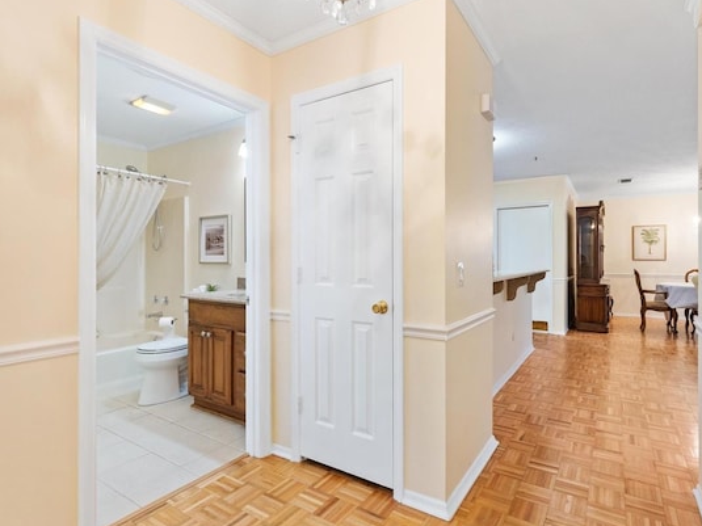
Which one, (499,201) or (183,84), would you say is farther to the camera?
(499,201)

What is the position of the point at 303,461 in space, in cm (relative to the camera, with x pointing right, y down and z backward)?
(-27, 115, -219)

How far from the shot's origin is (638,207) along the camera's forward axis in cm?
726

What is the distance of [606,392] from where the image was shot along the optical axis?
10.4ft

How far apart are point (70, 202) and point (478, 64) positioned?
2.09 meters

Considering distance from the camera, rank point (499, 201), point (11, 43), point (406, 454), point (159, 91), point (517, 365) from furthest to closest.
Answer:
point (499, 201) > point (517, 365) > point (159, 91) > point (406, 454) > point (11, 43)

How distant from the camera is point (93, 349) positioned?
158 cm

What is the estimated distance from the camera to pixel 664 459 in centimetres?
207

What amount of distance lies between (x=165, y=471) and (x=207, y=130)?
3.00 m

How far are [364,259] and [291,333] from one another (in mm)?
662

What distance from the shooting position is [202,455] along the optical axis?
2319 mm

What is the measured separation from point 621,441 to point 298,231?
8.07ft

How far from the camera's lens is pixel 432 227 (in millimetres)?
1705

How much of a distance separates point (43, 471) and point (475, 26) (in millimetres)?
2752

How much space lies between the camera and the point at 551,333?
18.3 ft

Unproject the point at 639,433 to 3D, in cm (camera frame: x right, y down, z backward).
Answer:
(197, 116, -240)

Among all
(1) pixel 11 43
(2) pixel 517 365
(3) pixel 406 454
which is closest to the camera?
(1) pixel 11 43

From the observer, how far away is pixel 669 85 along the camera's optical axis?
263 cm

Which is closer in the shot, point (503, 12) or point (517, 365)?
point (503, 12)

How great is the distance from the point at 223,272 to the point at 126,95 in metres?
1.63

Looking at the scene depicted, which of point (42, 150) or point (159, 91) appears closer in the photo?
point (42, 150)

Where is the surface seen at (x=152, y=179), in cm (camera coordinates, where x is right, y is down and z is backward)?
(-165, -70, -327)

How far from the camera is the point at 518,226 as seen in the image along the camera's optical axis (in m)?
5.88
